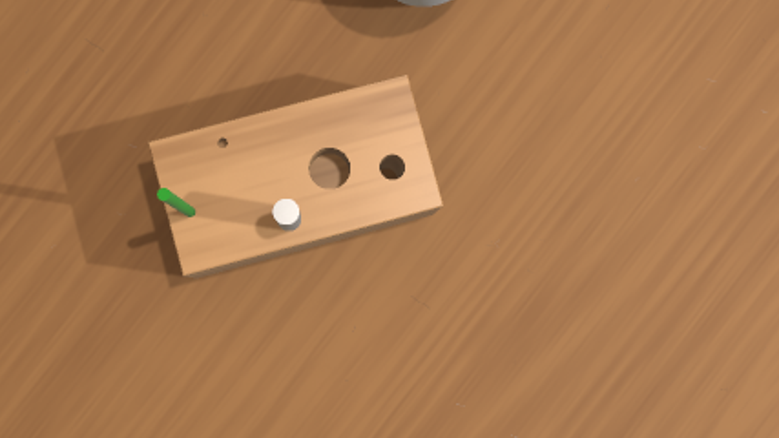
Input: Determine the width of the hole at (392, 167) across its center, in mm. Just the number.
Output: 11
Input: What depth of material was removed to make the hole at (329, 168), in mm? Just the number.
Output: 16
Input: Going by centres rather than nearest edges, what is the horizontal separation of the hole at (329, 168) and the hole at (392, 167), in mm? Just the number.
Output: 26
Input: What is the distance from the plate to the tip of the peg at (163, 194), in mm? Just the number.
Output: 61
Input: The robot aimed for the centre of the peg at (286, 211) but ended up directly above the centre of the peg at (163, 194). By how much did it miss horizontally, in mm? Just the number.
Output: 40
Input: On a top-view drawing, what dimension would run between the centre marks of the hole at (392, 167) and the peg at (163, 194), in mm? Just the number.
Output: 85
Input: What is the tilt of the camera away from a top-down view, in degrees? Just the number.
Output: 7
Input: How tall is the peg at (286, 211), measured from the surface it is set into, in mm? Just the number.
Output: 31
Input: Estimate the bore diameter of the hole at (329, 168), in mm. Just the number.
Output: 17
